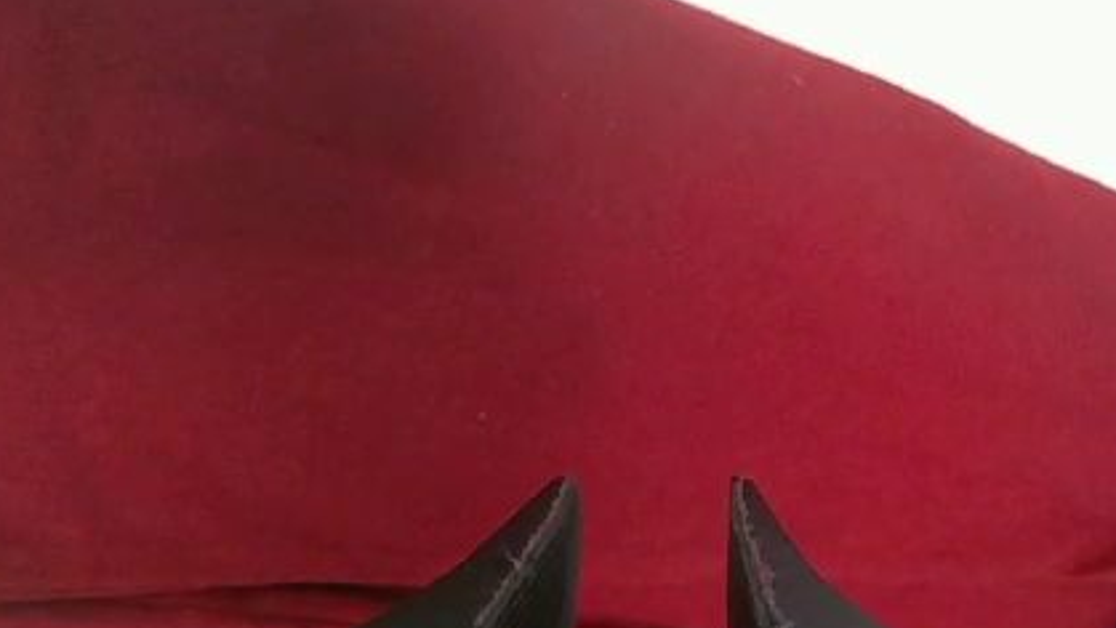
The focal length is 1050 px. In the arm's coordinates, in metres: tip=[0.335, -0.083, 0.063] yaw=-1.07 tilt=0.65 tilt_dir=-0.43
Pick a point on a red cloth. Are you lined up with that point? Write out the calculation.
Red cloth: at (296, 216)
Going straight down, the gripper lands at: (515, 359)
Offset right in the image ≈ -0.032 m
Offset up in the image ≈ 0.033 m
Image right, in the arm's axes = (cos(yaw), sin(yaw)) = (cos(-1.07), sin(-1.07)) = (0.480, -0.877)
Image up, in the arm's axes = (-sin(yaw), cos(yaw)) = (0.877, 0.480)
Move = offset right × image right + offset up × image up = -0.032 × (0.480, -0.877) + 0.033 × (0.877, 0.480) = (0.014, 0.044) m
New position = tip + move = (0.335, -0.083) + (0.014, 0.044) = (0.349, -0.039) m
Distance to move = √(0.014² + 0.044²) = 0.046 m
Lined up (within 0.02 m)? 0.046 ≥ 0.02, so no
